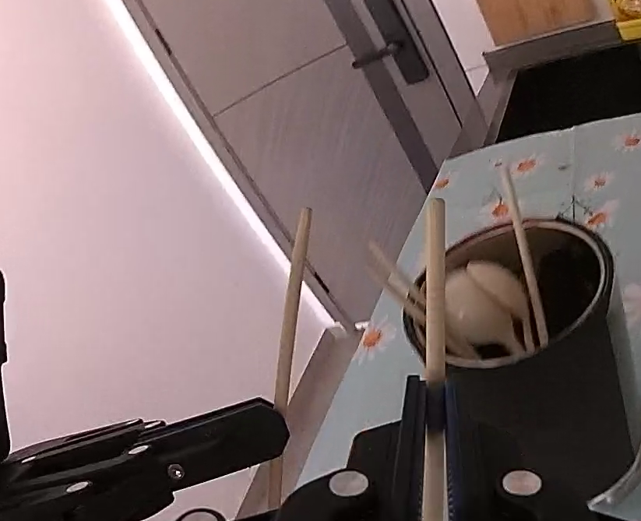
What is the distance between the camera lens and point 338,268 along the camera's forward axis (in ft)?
6.04

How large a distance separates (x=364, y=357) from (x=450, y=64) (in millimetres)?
932

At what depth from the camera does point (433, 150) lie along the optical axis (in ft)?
4.38

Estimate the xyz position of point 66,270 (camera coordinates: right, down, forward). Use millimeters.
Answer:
(-770, 24, 1289)

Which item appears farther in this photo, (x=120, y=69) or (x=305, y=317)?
(x=305, y=317)

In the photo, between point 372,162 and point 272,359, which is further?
point 272,359

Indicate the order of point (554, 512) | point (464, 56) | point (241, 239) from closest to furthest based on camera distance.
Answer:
1. point (554, 512)
2. point (464, 56)
3. point (241, 239)

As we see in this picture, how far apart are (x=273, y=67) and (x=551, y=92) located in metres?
0.82

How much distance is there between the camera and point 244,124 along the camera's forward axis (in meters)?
1.57

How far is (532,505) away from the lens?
0.220 ft

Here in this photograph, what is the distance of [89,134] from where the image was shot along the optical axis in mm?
1369

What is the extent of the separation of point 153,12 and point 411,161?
1.02 meters

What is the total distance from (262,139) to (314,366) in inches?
37.89

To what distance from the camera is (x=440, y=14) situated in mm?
1057

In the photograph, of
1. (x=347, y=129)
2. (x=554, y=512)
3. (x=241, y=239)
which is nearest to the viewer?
(x=554, y=512)

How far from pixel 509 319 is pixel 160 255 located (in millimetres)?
1454

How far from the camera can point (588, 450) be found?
21.0cm

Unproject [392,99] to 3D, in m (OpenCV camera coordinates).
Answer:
(0.190, -0.455, 1.286)

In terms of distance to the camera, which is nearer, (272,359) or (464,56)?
(464,56)

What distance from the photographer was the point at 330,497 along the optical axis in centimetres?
7.6

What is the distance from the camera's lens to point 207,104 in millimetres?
1576

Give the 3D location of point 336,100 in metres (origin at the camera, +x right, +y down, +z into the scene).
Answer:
(0.033, -0.473, 1.373)

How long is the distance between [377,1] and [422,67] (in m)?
0.22
